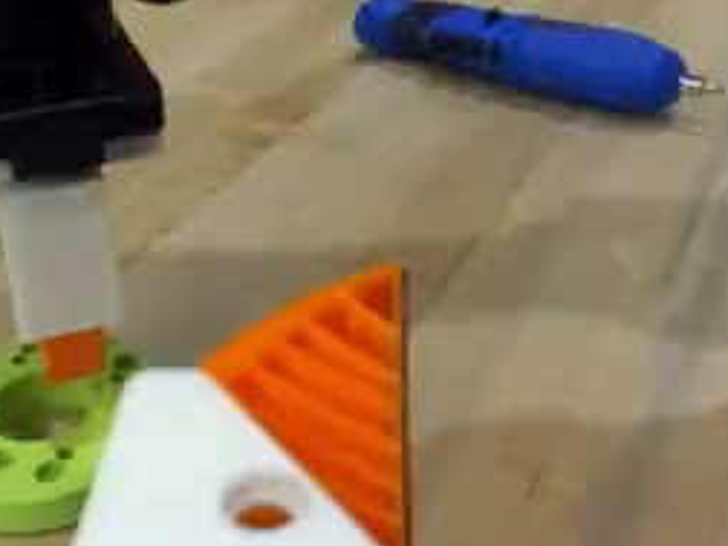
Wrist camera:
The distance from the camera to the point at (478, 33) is 615 millimetres.
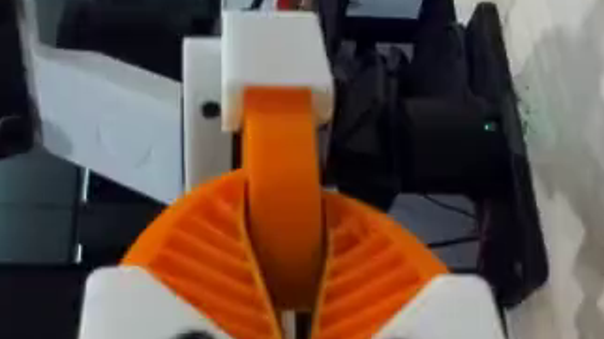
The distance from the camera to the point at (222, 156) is 268 millimetres.
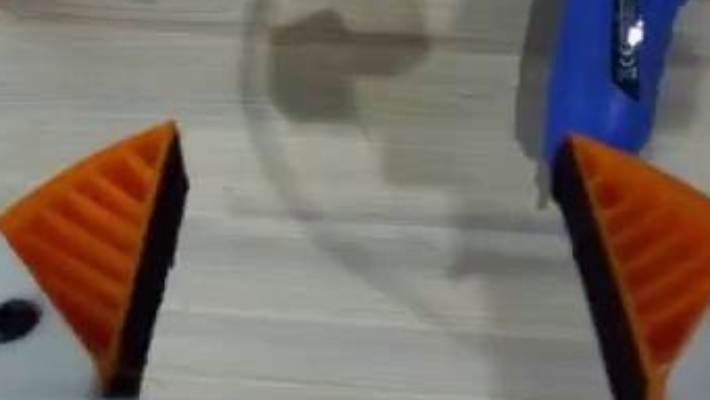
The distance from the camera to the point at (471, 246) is 381 millimetres.
